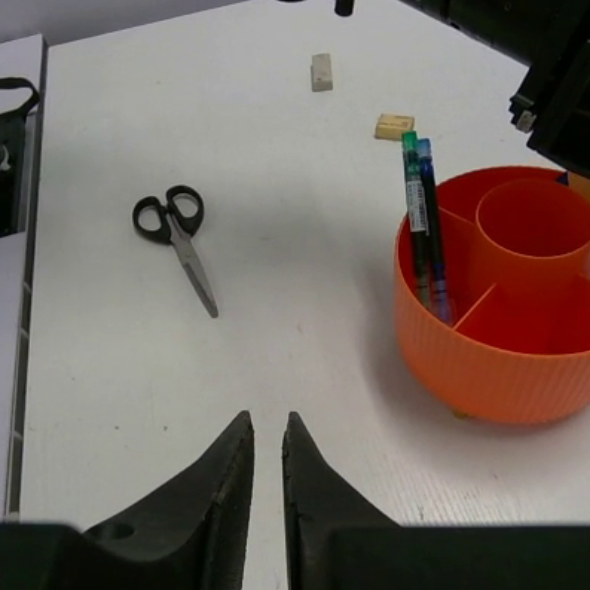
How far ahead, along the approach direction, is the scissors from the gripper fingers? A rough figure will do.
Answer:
33 cm
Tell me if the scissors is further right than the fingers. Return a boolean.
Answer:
False
